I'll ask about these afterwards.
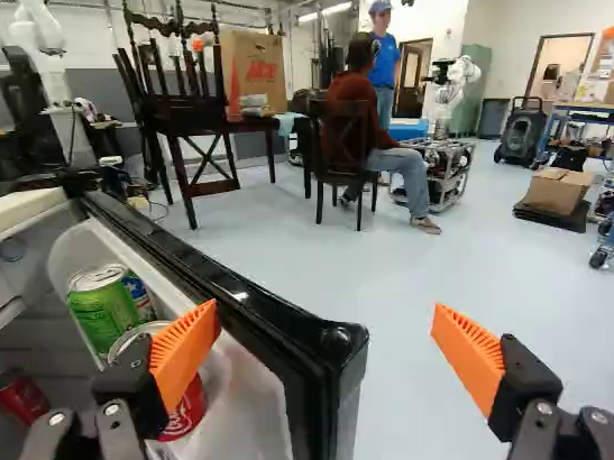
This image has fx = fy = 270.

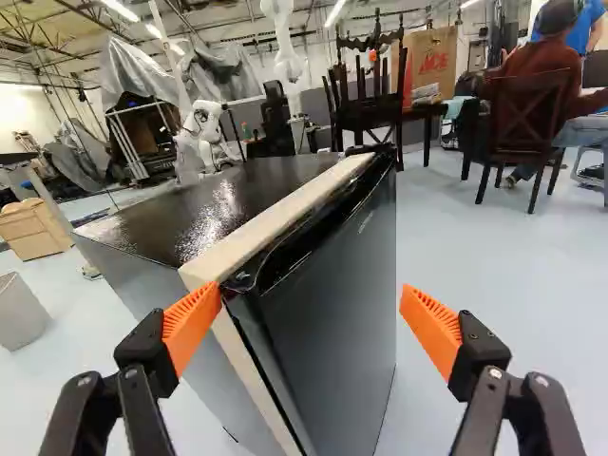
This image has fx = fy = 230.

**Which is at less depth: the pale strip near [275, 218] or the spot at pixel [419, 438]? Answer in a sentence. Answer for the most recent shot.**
The nearer one is the pale strip near [275, 218].

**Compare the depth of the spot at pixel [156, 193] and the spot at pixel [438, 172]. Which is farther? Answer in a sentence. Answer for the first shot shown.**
It's the spot at pixel [156, 193].

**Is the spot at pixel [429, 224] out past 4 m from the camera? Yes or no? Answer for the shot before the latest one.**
No

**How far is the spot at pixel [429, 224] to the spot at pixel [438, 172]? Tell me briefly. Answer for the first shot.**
Roughly 0.54 m in a straight line.

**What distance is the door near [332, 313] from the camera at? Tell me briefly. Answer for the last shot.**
Depth: 0.30 m.

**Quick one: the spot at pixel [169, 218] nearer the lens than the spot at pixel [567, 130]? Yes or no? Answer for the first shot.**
Yes

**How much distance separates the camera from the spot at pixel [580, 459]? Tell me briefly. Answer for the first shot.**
Somewhere near 0.08 m.

